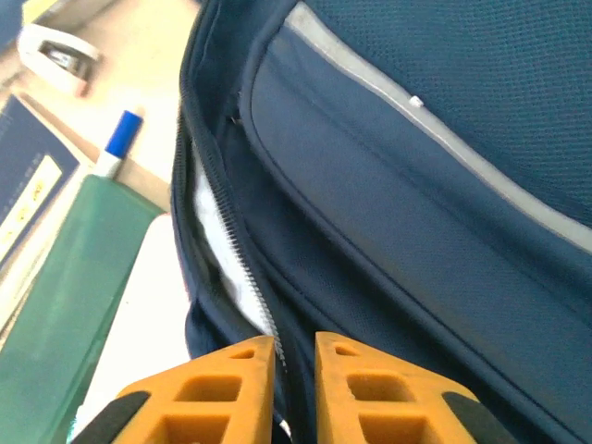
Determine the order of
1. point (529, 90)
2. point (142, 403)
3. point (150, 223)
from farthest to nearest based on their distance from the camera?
1. point (150, 223)
2. point (529, 90)
3. point (142, 403)

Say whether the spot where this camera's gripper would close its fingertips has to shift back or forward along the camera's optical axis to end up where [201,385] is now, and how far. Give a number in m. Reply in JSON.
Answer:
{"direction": "back", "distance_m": 0.021}

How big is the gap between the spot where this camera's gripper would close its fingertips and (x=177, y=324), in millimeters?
133

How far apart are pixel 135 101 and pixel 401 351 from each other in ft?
0.825

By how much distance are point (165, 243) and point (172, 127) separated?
0.092 meters

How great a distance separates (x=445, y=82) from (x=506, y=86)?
2.2cm

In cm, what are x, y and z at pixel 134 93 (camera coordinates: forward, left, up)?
(27.6, 12.1, 9.6)

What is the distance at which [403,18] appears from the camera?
14.5 centimetres

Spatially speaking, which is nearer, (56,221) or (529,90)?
(529,90)

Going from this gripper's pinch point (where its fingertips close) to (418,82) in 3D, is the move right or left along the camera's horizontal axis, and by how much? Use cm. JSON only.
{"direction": "right", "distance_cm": 5.0}

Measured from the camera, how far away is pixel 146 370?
0.684ft

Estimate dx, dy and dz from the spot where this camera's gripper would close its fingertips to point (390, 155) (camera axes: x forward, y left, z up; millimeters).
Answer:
(63, -41, 61)

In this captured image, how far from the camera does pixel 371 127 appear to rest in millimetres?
157

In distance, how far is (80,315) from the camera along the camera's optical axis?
0.777 ft

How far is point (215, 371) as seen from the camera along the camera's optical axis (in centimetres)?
7.2

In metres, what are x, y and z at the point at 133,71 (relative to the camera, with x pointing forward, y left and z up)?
(0.279, 0.124, 0.114)

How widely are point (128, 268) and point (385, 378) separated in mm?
196

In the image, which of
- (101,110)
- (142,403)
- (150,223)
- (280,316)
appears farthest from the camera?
(101,110)

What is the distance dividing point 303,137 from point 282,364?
0.108 m

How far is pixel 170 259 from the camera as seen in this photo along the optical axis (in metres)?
0.212

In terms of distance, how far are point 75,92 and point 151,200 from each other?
116 mm

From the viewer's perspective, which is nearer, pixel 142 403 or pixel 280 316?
pixel 142 403

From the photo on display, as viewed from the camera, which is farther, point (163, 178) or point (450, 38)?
point (163, 178)

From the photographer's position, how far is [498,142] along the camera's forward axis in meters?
0.139

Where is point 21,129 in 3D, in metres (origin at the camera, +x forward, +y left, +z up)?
(0.304, 0.230, 0.077)

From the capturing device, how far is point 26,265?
281 millimetres

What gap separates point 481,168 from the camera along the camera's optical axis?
143 mm
